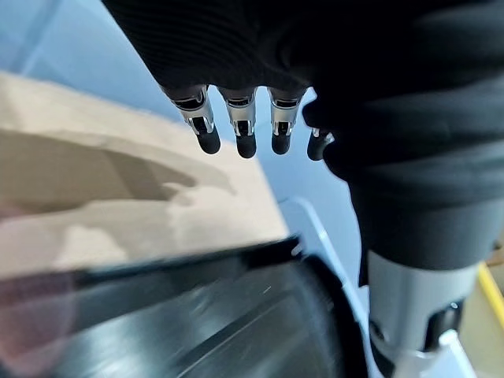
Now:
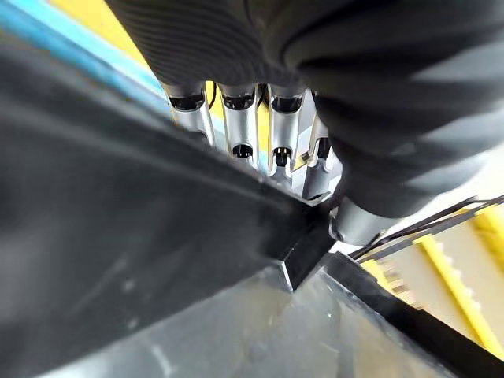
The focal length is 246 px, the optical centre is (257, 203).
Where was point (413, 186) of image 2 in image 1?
moved
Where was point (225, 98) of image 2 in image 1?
on the gripper
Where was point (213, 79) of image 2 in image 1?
on the gripper
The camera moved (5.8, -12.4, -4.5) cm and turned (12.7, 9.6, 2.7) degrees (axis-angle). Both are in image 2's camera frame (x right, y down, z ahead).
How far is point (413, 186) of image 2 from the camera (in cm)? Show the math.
Match in image 1: it moved, so can't triangulate
Estimated depth ≈ 6.4 cm
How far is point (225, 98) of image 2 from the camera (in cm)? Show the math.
Match in image 1: it moves with the camera, so can't triangulate
Estimated depth ≈ 12.9 cm
